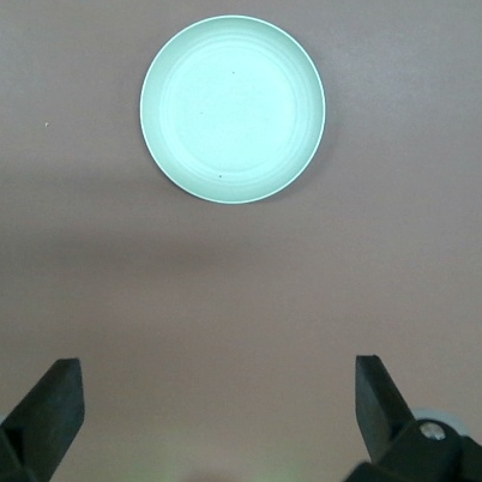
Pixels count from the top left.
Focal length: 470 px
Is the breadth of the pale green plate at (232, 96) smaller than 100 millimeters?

No.

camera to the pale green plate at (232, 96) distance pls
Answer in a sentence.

I'd say 574 millimeters.

